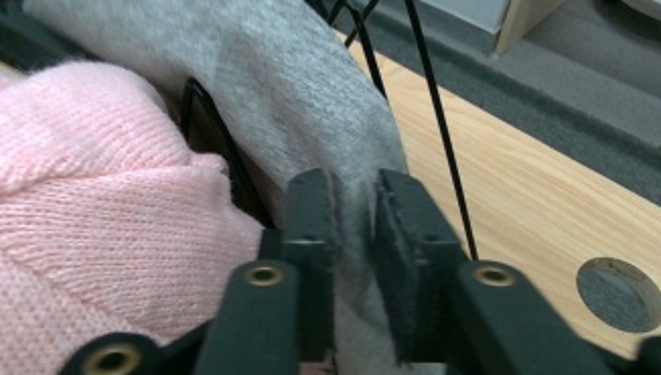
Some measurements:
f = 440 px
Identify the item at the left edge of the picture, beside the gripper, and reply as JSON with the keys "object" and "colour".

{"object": "knitted fabric item", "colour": "pink"}

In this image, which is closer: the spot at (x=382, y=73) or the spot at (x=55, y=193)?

The spot at (x=55, y=193)

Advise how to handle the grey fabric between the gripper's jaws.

Grip it gently and lift it slowly so that it doesn't snag on the black wires.

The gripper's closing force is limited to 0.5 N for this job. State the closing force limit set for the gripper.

0.5 N

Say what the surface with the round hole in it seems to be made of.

Light wood or wood laminate

